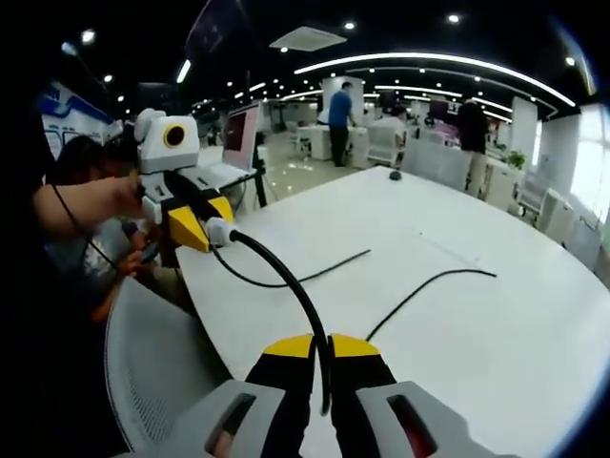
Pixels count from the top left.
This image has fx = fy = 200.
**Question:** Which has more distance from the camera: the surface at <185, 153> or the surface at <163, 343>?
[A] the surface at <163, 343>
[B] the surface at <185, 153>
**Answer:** A

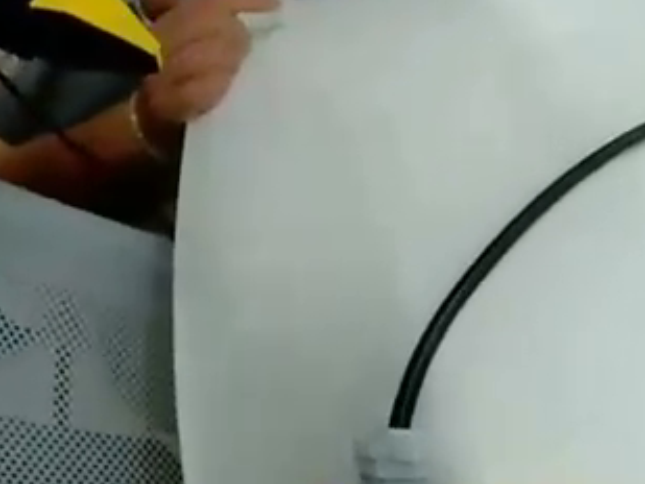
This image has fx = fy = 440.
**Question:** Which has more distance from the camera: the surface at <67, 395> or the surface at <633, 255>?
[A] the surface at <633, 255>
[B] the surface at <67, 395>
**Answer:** B

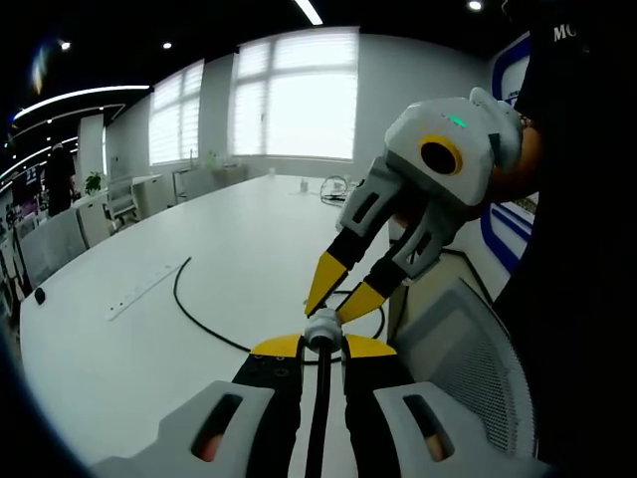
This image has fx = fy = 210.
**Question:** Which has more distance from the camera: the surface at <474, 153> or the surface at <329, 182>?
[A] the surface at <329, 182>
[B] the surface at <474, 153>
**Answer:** A

